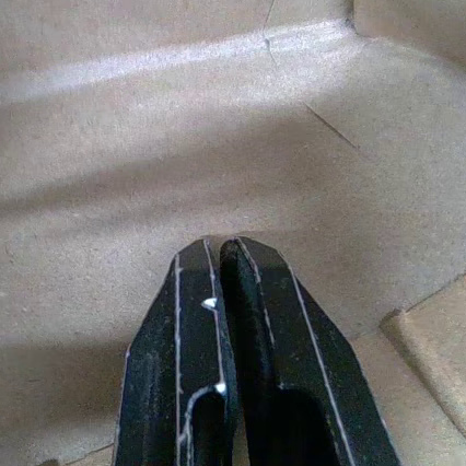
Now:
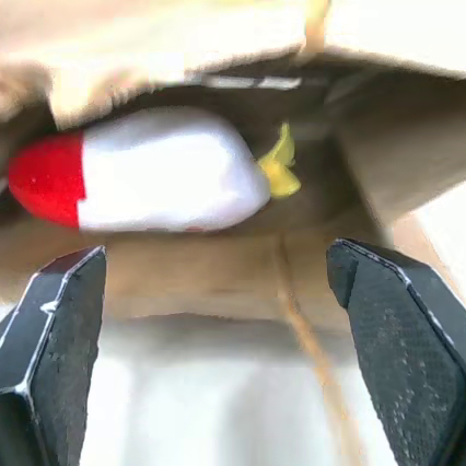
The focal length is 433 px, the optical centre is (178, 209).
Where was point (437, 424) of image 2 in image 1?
on the gripper
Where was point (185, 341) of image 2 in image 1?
out of view
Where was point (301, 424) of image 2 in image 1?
out of view
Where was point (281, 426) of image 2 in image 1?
out of view
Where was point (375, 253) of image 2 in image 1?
on the gripper
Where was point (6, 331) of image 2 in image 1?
on the gripper
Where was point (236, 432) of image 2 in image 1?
out of view
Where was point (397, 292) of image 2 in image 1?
on the gripper
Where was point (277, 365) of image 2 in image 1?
out of view
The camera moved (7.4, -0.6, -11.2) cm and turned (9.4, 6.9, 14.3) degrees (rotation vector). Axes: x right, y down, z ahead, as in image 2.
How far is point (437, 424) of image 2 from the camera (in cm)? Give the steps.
In image 1: it moves with the camera, so can't triangulate
Depth by eye ≈ 6.2 cm
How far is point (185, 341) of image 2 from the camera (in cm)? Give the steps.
In image 1: out of view, so can't triangulate
Depth by eye ≈ 14.8 cm
